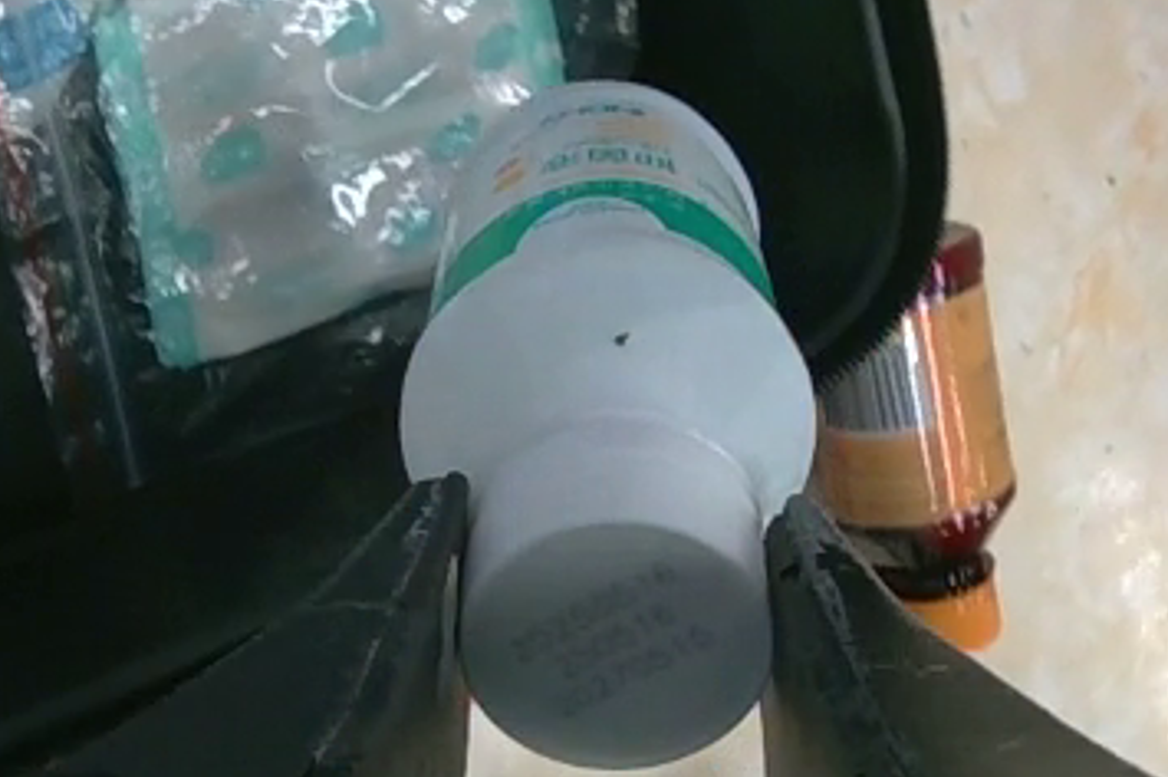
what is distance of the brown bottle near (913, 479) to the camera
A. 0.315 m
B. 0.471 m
A
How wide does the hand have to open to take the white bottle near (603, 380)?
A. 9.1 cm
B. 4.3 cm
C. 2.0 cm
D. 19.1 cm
B
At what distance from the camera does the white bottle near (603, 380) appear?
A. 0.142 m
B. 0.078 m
A
